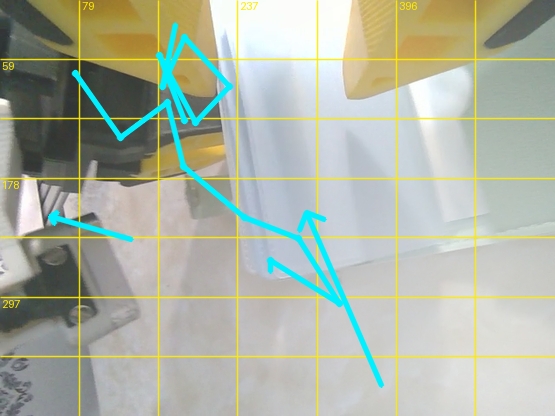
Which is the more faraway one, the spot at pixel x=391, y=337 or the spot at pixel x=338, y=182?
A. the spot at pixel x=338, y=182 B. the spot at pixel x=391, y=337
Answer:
B
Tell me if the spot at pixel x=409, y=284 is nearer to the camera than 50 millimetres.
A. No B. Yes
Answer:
A
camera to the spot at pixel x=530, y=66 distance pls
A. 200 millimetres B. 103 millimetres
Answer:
B
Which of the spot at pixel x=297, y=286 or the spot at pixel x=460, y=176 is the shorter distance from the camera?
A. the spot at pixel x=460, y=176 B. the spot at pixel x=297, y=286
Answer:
A
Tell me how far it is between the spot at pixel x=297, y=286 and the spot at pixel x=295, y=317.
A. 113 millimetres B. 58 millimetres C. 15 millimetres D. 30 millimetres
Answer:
C
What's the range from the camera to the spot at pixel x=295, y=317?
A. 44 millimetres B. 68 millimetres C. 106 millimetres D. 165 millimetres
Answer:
D
